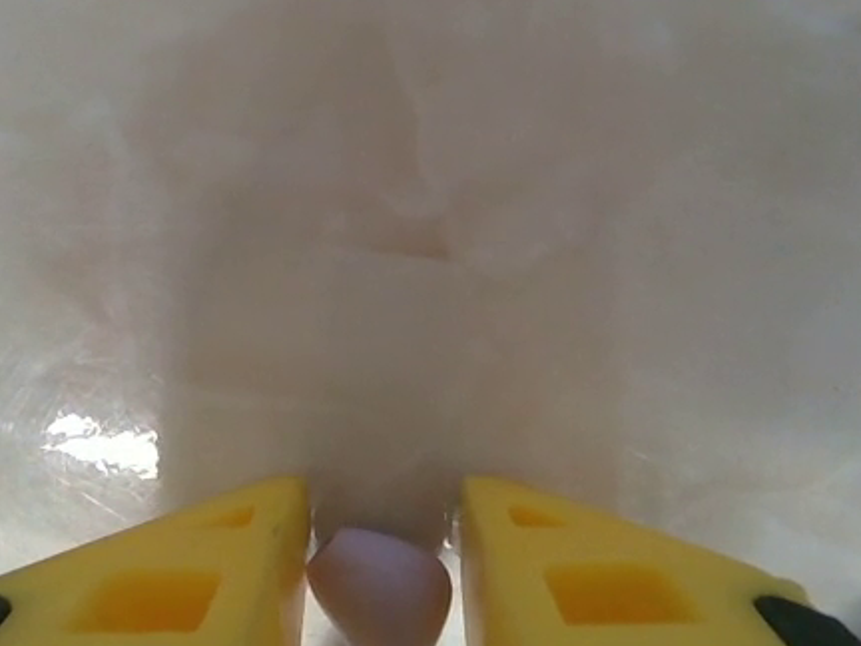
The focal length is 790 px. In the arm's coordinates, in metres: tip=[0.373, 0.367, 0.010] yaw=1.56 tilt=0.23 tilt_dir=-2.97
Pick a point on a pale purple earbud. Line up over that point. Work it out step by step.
Pale purple earbud: pixel (379, 595)
Spot straight below the gripper: (384, 514)
Offset right in the picture ≈ 0.000 m
Offset up in the picture ≈ -0.003 m
Picture right, in the arm's axes = (cos(yaw), sin(yaw)) = (cos(1.56), sin(1.56)) = (0.011, 1.000)
Picture up, in the arm's axes = (-sin(yaw), cos(yaw)) = (-1.000, 0.011)
Move = offset right × picture right + offset up × picture up = 0.000 × (0.011, 1.000) + (-0.003) × (-1.000, 0.011) = (0.003, 0.000) m
Target = tip + move = (0.373, 0.367) + (0.003, 0.000) = (0.376, 0.367) m
Distance to move = √(0.003² + 0.000²) = 0.003 m
Lined up before the move (within 0.02 m)? 0.003 < 0.02, so yes
